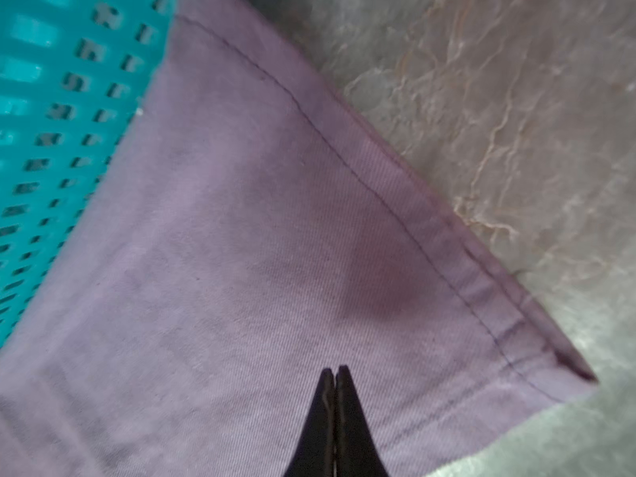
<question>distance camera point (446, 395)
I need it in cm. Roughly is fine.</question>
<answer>Approx. 10 centimeters</answer>
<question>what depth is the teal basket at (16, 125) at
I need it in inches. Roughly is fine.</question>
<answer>Approx. 4 inches</answer>
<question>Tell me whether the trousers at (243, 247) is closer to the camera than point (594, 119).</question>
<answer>Nope</answer>
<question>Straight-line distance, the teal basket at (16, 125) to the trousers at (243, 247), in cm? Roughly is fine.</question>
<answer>Approx. 8 centimeters</answer>
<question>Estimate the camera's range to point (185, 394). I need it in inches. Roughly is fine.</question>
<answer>Approx. 6 inches</answer>
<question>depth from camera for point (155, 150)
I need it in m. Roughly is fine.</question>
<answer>Approx. 0.12 meters</answer>
